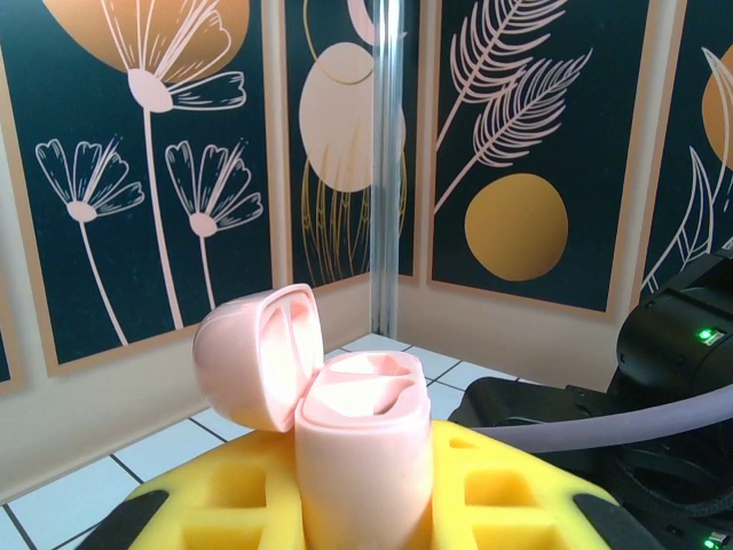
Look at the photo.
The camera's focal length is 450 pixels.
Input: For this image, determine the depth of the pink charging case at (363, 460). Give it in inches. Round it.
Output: 2in
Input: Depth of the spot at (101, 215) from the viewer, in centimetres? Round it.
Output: 51cm
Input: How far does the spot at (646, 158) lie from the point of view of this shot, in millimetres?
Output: 621mm
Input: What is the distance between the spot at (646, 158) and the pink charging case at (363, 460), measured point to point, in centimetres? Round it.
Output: 71cm
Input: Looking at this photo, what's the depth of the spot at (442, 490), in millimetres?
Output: 63mm
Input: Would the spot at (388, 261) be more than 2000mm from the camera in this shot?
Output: no
